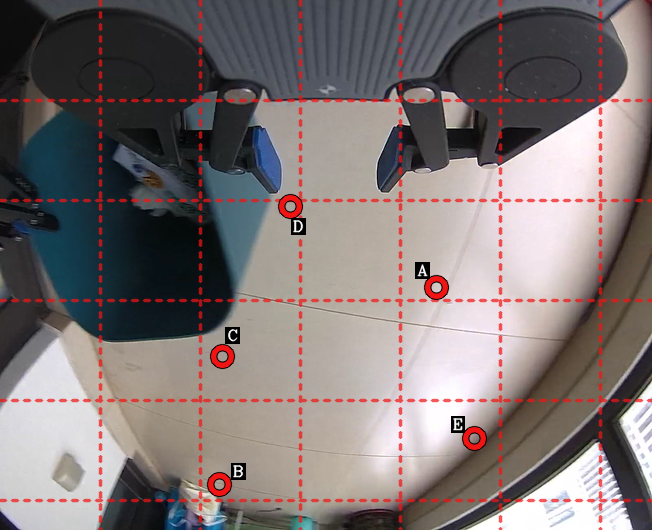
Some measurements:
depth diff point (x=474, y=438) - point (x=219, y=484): -23.1 cm
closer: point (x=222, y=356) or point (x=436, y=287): point (x=436, y=287)
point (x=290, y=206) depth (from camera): 46.5 cm
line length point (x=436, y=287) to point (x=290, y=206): 29.6 cm
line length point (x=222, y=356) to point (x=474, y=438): 84.9 cm
